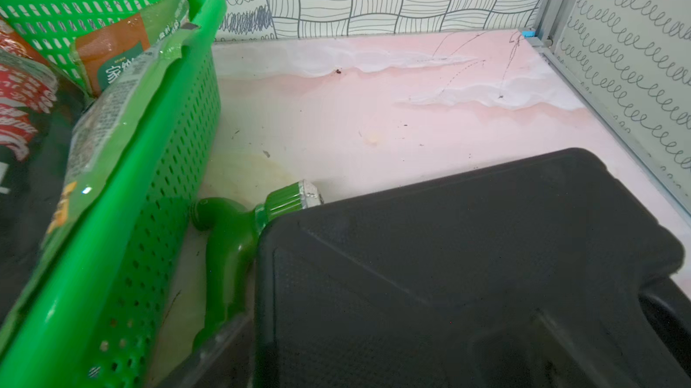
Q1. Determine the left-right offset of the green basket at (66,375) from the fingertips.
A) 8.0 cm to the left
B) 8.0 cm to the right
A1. A

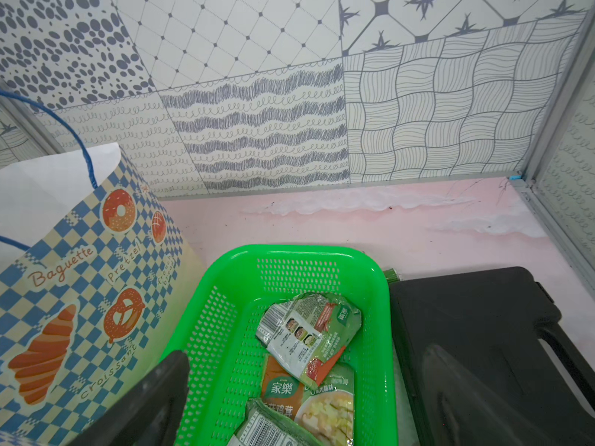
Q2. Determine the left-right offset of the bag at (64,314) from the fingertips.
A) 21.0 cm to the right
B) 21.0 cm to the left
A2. B

